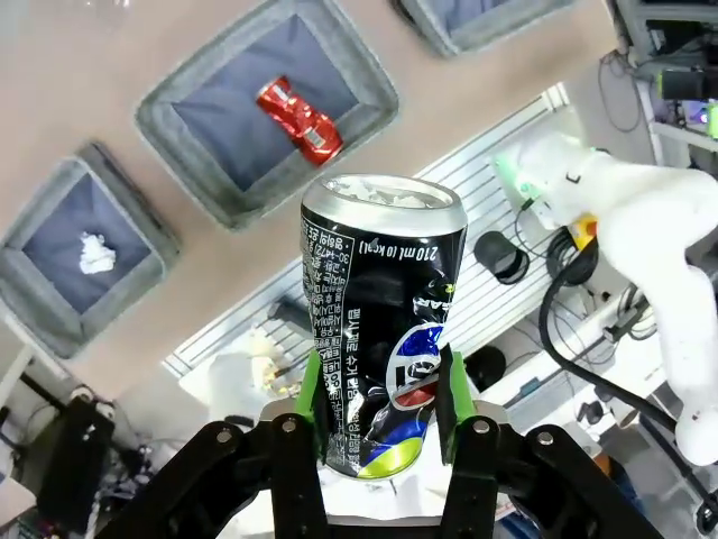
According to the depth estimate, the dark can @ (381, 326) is 11.6 centimetres from the camera.
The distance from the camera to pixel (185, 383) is 84.8 centimetres.
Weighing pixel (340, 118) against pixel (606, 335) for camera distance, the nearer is pixel (340, 118).
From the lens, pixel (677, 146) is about 160.1 centimetres away.
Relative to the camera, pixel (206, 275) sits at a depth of 60.3 centimetres.
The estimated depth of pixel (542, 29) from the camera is 52.6 centimetres.
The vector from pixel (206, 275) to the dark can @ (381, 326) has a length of 54.8 centimetres.
